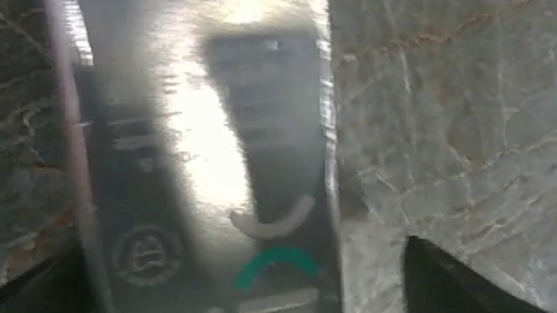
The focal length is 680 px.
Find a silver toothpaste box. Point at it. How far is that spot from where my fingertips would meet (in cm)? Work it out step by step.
Where the fingertips would meet: at (245, 259), depth ≈ 14.9 cm
Silver toothpaste box: at (188, 16), depth ≈ 10.8 cm
Ahead = object depth − fingertip depth = 10.8 − 14.9 = -4.1 cm
Right of the fingertips ≈ -0.9 cm
Down from the fingertips ≈ -4.4 cm
Straight-line distance = √(ahead² + right² + down²) = √((-4.1)² + (-0.9)² + (-4.4)²) = 6.1 cm
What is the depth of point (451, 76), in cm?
16.1
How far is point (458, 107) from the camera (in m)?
0.164
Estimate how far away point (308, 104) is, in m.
0.118
